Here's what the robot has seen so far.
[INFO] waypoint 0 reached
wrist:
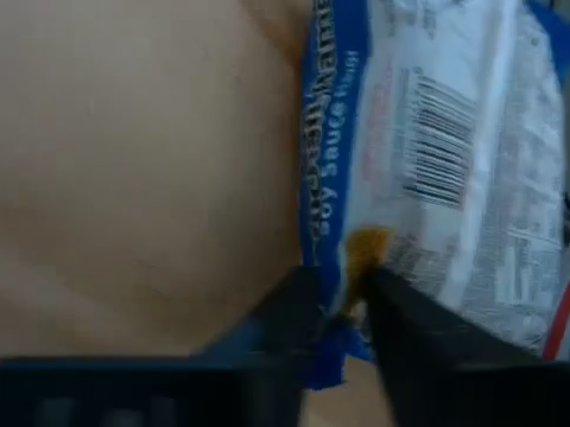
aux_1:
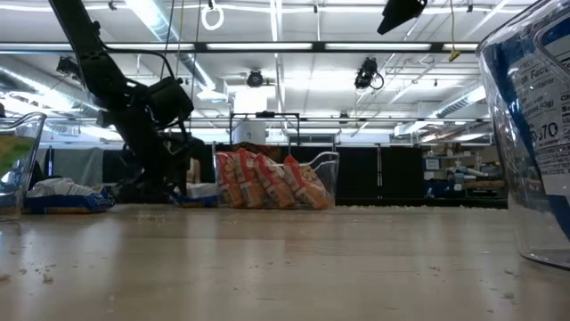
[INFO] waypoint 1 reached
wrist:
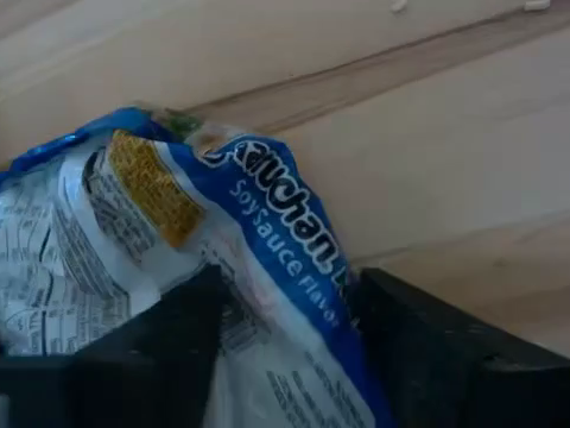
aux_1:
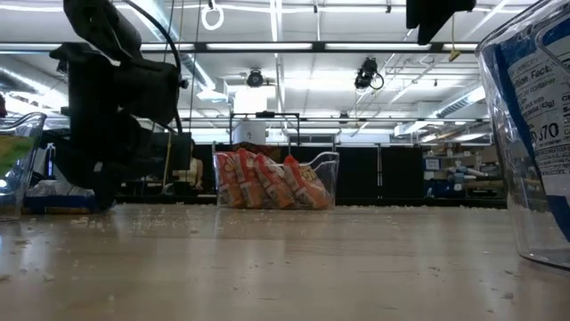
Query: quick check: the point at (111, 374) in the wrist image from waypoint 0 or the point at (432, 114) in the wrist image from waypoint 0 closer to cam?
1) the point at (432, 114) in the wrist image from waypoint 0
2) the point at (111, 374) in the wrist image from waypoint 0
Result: 2
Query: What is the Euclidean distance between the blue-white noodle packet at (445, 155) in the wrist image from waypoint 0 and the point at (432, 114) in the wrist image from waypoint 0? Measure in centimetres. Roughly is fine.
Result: 1 cm
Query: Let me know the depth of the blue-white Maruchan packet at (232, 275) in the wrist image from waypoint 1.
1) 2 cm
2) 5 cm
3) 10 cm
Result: 3
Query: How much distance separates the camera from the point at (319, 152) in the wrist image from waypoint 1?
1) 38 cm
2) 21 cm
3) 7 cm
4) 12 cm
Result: 4
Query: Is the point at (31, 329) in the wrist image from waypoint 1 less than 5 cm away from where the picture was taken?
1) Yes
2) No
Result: 2
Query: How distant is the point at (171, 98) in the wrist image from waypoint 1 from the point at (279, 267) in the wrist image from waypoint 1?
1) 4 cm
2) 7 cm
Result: 2
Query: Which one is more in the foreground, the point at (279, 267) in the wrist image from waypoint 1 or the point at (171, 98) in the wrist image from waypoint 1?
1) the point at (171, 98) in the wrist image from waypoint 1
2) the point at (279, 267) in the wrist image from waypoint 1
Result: 2
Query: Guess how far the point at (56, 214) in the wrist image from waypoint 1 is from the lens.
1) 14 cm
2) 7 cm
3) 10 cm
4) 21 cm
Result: 3
